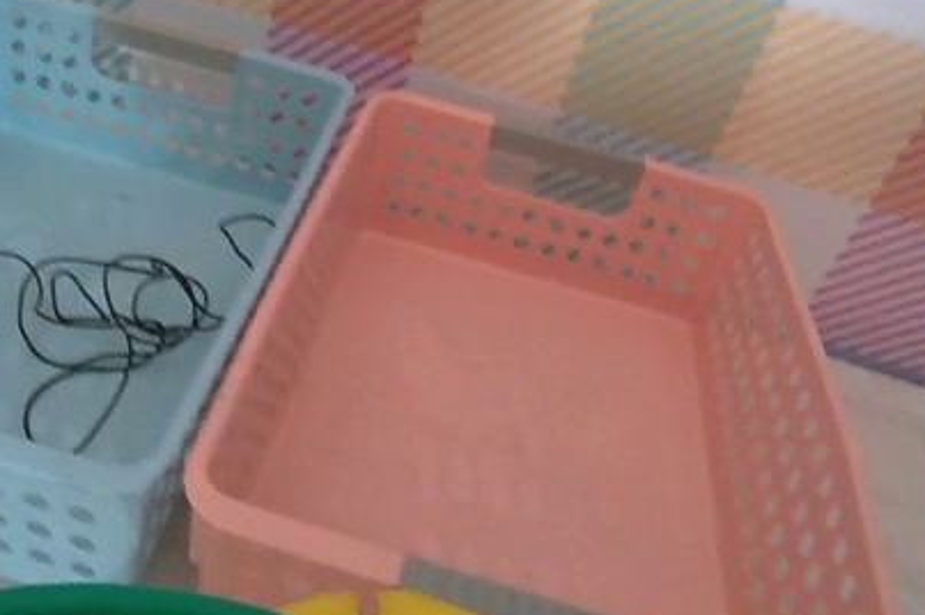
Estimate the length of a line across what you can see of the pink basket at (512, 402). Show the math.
Physical size ≈ 21.3 cm
Opposite edges: (256, 316), (874, 521)
Apparent size = √((874 - 256)² + (521 - 316)²) = 651 px
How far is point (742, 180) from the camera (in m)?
0.498
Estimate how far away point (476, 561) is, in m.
0.345
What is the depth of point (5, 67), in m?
0.490
